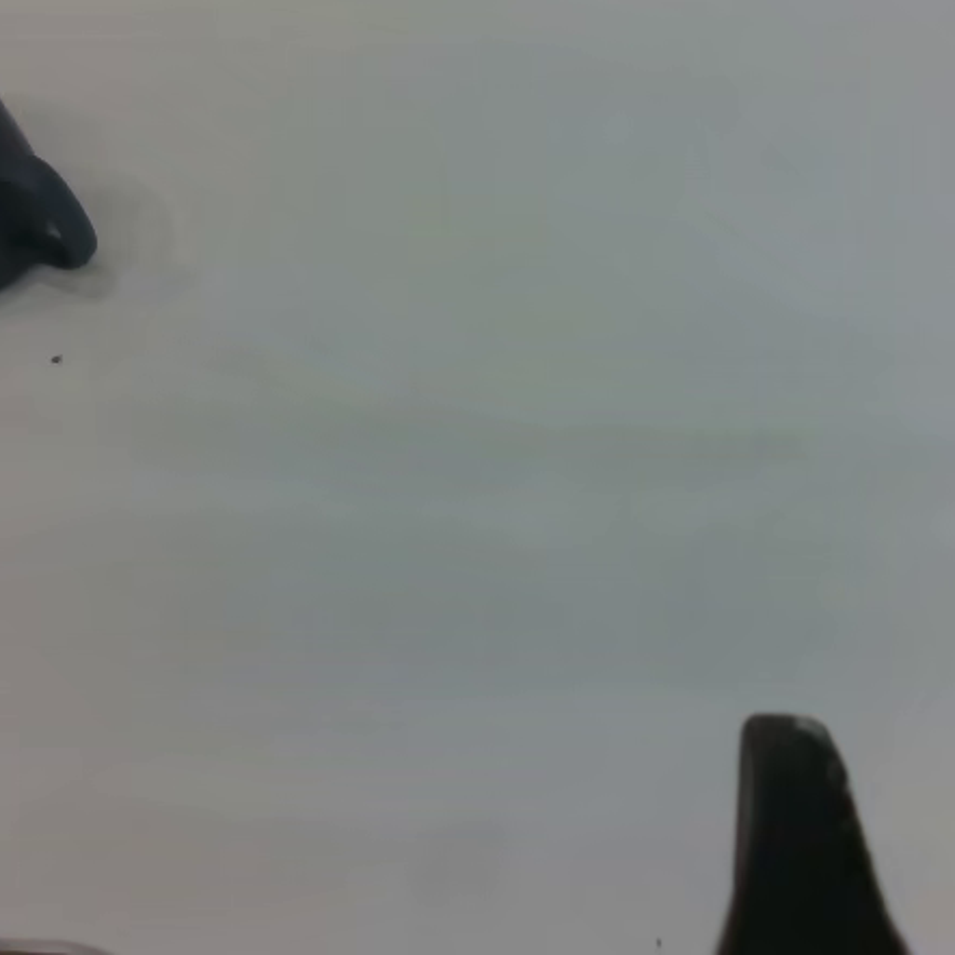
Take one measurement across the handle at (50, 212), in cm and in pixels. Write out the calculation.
Physical size ≈ 5.6 cm
Edges: (10, 157), (86, 262)
Size in pixels = √((86 − 10)² + (262 − 157)²) = 130 px
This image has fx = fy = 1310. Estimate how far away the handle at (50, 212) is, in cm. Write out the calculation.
Depth = focal length × physical size / size in pixels = 1310 × 5.6 / 130 = 56.4 cm
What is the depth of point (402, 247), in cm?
60.4
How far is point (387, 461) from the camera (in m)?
0.544
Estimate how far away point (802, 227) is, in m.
0.605
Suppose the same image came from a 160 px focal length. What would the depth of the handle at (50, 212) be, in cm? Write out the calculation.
Depth = focal length × physical size / size in pixels = 160 × 5.6 / 130 = 6.9 cm
